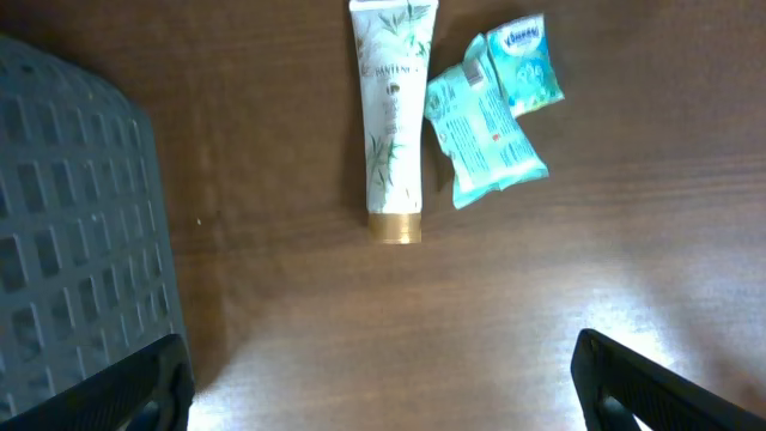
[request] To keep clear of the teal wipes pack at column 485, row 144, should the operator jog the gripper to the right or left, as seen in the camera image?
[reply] left
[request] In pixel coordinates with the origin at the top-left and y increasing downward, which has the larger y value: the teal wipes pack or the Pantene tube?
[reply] the teal wipes pack
